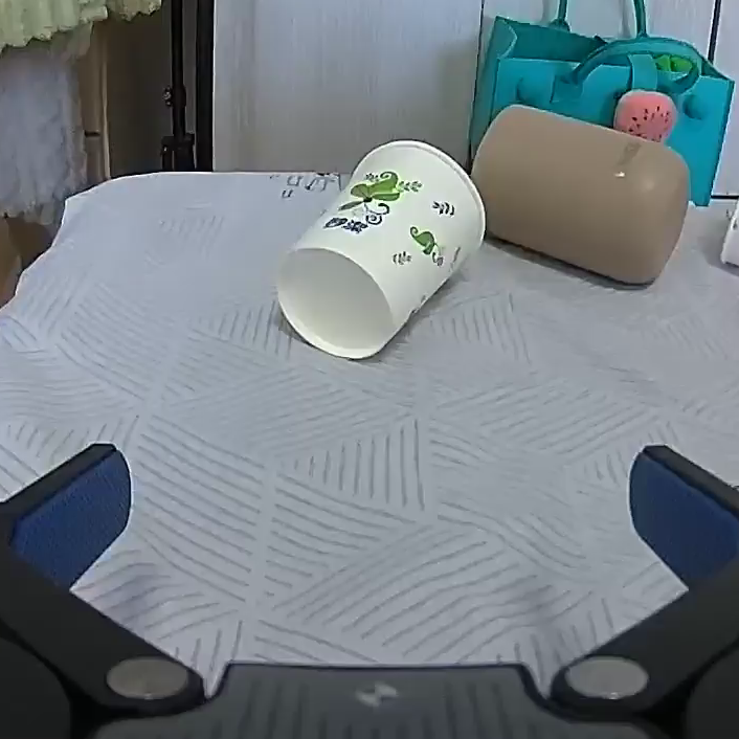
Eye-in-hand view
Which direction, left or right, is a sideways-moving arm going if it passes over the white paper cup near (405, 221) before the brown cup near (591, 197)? Right
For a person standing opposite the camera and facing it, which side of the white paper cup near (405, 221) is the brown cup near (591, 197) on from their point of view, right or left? Left
